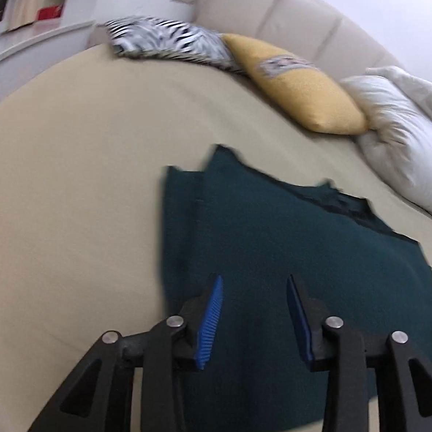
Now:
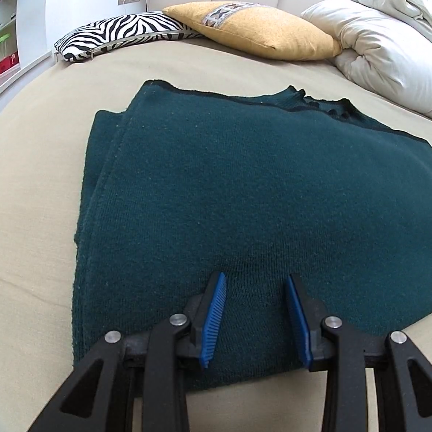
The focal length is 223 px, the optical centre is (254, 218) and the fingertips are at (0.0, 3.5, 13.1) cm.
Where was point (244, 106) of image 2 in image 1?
[296, 198]
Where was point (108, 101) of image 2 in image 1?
[170, 143]
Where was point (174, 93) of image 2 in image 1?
[243, 169]
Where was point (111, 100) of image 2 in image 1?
[172, 142]
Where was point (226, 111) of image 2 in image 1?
[281, 199]
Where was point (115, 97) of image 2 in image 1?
[176, 139]
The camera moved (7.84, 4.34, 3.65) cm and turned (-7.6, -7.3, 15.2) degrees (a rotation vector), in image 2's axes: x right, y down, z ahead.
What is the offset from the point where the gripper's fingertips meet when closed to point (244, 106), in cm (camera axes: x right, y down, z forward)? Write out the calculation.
Same point in image 1: (296, 198)
Lens distortion: noticeable, but triangulation still works here
With the camera's turn undone = (296, 198) rotated by (7.6, 7.3, -15.2) degrees = (316, 152)
Parallax in x = 316 - 244 = 72 px
Pixels from centre = 316 - 254 = 62 px
Depth = (focal length * move right - pixels from centre * move ahead) / parallax = (223 * 7.84 - 62 * 3.65) / 72 = (1748.32 - 226.3) / 72 = 1522.02 / 72 = 21.1 cm
Right of the camera ≈ -1.0 cm
Down from the camera ≈ -11.7 cm
Offset = (right, down, depth) - fingertips = (-1.0, -11.7, 21.1) - (0.0, 3.5, 13.1) = (-1.0, -15.2, 8.0) cm
Between the fingers? no
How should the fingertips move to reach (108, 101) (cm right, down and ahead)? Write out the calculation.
Same point in image 1: (170, 143)
Lens distortion: too large to triangulate
Depth by eye ≈ 18.7 cm
Right of the camera ≈ -16.6 cm
Down from the camera ≈ -13.4 cm
Offset = (right, down, depth) - fingertips = (-16.6, -13.4, 18.7) - (0.0, 3.5, 13.1) = (-16.6, -16.9, 5.6) cm
Between the fingers? no
